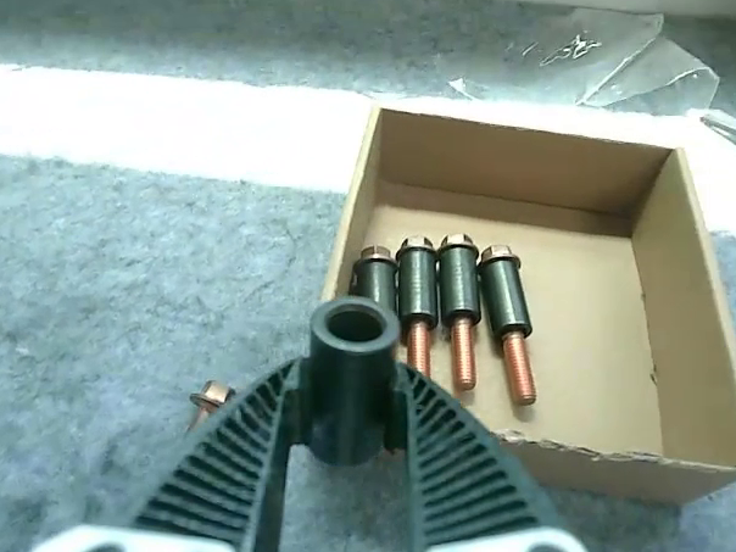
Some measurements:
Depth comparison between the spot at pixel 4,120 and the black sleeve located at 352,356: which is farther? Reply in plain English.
Between the black sleeve located at 352,356 and the spot at pixel 4,120, the one that lies farther from the camera is the spot at pixel 4,120.
